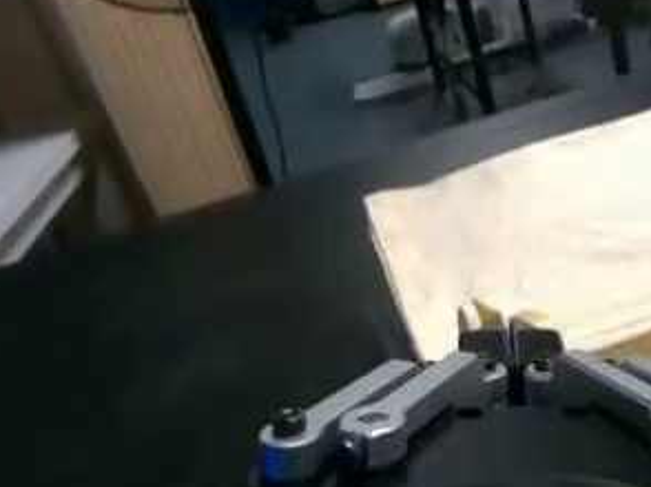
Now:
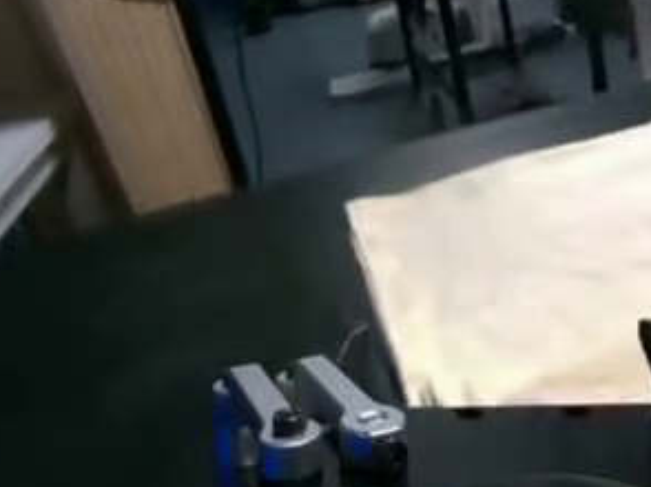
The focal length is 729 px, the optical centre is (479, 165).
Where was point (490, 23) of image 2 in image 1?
[510, 20]
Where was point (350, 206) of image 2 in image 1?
[369, 201]
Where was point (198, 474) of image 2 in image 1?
[219, 473]
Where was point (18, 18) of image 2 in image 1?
[43, 35]
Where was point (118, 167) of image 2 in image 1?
[144, 175]
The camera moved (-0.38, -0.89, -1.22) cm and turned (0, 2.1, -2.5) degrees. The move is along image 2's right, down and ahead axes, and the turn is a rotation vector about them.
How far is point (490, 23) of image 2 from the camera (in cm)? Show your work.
Match in image 1: (510, 20)
Lens distortion: small
With the camera's turn undone = (510, 20) rotated by (0, -2.1, 2.5) degrees = (490, 21)
Shift in y = 21 - 23 = -2 px, too small to triangulate
Depth by eye ≈ 392.0 cm
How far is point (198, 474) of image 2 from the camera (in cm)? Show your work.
Match in image 1: (219, 473)
Lens distortion: small
With the camera's turn undone = (219, 473) rotated by (0, -2.1, 2.5) degrees = (175, 465)
Shift in x = 175 - 198 = -23 px
Pixels from centre = 175 - 479 = -304 px
Depth = (focal length · move right - pixels from centre · move ahead) / shift = (729 · (-0.38) - (-304) · (-1.22)) / (-23) = (-277.02 - 370.88) / (-23) = -647.9 / (-23) = 28.2 cm
